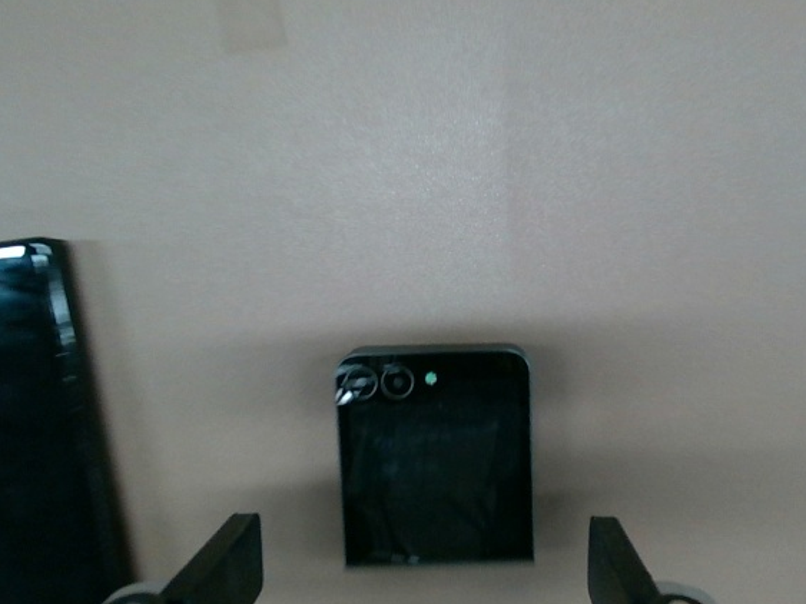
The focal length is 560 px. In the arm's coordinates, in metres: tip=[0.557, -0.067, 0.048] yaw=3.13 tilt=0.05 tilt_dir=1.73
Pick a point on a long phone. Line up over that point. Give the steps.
Long phone: at (42, 428)
Where the gripper would land: (431, 484)
Offset right in the picture: about -0.144 m
Offset up in the picture: about 0.019 m
Picture right, in the arm's axes = (cos(yaw), sin(yaw)) = (cos(3.13), sin(3.13)) = (-1.000, 0.012)
Picture up, in the arm's axes = (-sin(yaw), cos(yaw)) = (-0.012, -1.000)
Move = offset right * picture right + offset up * picture up = -0.144 * (-1.000, 0.012) + 0.019 * (-0.012, -1.000) = (0.144, -0.021) m
Goal = tip + move = (0.557, -0.067) + (0.144, -0.021) = (0.701, -0.088) m
Length of the move = sqrt(0.144^2 + (-0.021)^2) = 0.146 m
Lined up before moving (within 0.02 m)? 0.146 >= 0.02, so no
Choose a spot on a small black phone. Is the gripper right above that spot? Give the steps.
Small black phone: at (435, 458)
Where the gripper would land: (431, 484)
Offset right in the picture: about 0.002 m
Offset up in the picture: about 0.010 m
Picture right, in the arm's axes = (cos(yaw), sin(yaw)) = (cos(3.13), sin(3.13)) = (-1.000, 0.012)
Picture up, in the arm's axes = (-sin(yaw), cos(yaw)) = (-0.012, -1.000)
Move = offset right * picture right + offset up * picture up = 0.002 * (-1.000, 0.012) + 0.010 * (-0.012, -1.000) = (-0.002, -0.010) m
Goal = tip + move = (0.557, -0.067) + (-0.002, -0.010) = (0.555, -0.077) m
Length of the move = sqrt((-0.002)^2 + (-0.010)^2) = 0.010 m
Lined up (within 0.02 m)? 0.010 < 0.02, so yes
